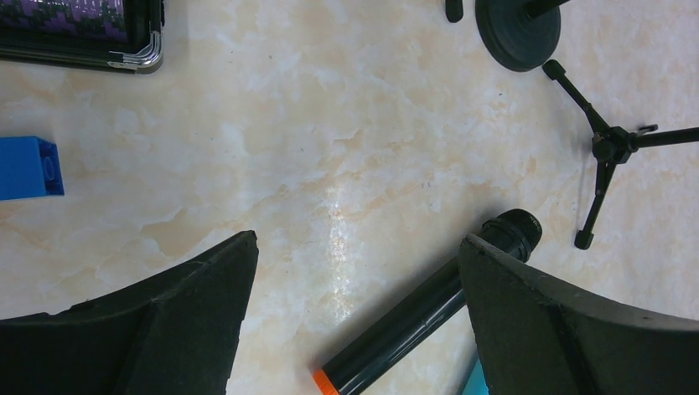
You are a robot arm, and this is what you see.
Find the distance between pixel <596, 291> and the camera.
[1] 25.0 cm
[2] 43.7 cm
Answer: 2
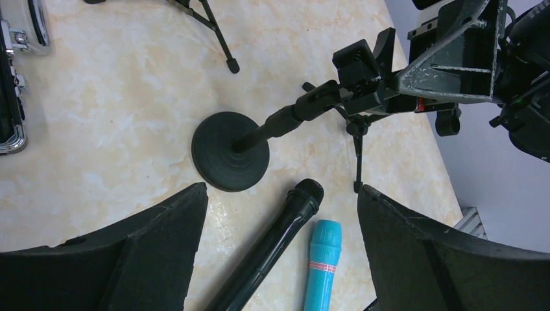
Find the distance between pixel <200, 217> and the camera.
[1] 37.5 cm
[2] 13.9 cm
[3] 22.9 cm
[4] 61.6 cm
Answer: 2
